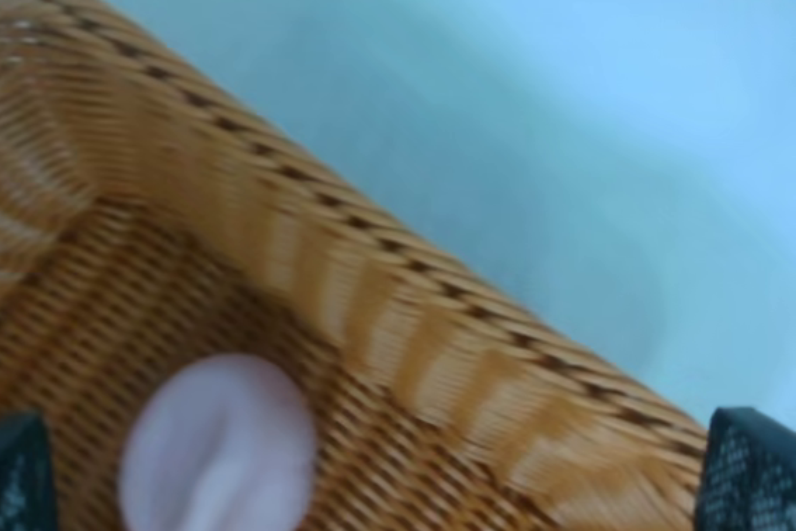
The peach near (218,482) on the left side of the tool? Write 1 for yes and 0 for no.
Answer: 1
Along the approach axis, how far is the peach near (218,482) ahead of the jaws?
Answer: ~126 mm.
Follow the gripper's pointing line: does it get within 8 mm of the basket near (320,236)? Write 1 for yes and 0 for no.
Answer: 0
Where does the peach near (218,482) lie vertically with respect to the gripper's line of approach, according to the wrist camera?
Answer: Down by 100 mm.
